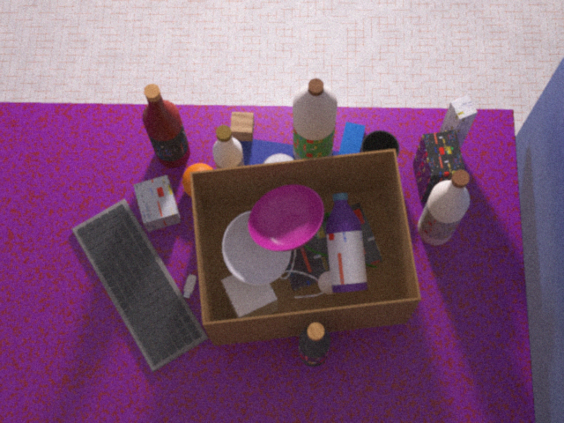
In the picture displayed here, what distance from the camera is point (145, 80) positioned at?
271.3cm

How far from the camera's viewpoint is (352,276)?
1.657 m

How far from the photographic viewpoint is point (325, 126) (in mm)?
1682

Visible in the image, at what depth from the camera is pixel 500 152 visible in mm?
1888

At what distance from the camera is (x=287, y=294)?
1788mm

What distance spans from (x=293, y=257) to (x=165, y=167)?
1.166ft

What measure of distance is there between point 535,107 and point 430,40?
89.2 centimetres

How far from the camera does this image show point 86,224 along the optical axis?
1.830 m

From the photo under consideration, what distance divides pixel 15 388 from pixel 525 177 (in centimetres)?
121.8

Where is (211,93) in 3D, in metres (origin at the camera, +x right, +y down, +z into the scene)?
(-0.221, -0.371, 2.695)

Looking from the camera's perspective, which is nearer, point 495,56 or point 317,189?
point 317,189

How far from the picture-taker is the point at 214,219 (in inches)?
72.59

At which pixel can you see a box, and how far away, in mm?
(459, 117), 1689 mm

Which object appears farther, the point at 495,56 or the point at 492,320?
the point at 495,56

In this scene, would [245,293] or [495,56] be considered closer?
[245,293]

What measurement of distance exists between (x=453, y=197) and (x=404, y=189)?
0.868 ft

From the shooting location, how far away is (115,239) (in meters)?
1.818

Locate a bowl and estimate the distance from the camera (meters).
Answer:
(285, 218), 1.685 meters

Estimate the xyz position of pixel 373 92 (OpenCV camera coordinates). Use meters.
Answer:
(0.287, -0.375, 2.688)
